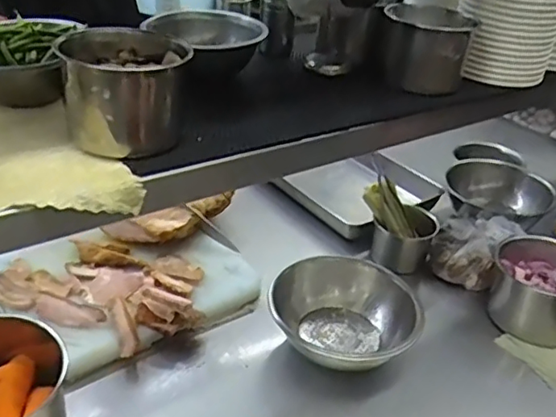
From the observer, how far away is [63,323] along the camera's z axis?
86.6cm

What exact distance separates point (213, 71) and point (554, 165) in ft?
4.810

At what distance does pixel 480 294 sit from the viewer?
1.072 m

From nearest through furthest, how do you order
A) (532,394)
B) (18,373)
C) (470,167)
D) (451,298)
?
(18,373), (532,394), (451,298), (470,167)

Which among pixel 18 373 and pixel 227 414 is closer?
pixel 18 373

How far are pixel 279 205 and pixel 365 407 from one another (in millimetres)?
489

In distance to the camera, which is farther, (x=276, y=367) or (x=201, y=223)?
(x=201, y=223)

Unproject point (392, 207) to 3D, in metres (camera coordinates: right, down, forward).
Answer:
(0.212, -0.001, 1.084)

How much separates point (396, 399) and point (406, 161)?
1.968 feet

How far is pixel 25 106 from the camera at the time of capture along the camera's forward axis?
62.0cm

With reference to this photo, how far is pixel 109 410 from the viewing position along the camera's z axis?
79.8 centimetres

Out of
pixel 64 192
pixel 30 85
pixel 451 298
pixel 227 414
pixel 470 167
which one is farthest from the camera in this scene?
pixel 470 167

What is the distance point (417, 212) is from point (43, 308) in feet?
2.231

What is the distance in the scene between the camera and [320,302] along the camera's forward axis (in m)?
0.953

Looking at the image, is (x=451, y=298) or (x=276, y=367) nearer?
(x=276, y=367)

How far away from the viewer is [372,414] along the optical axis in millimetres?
864

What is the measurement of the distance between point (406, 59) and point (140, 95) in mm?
366

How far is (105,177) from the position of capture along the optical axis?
0.498 m

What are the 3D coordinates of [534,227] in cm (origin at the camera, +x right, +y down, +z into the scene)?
(48.6, 3.7, 110.4)

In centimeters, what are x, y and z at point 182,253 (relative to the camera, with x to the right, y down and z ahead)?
(-17.6, 8.3, 106.4)

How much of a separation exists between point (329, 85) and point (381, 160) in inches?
24.25

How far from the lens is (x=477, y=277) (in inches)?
41.88

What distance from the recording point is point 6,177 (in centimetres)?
48.2
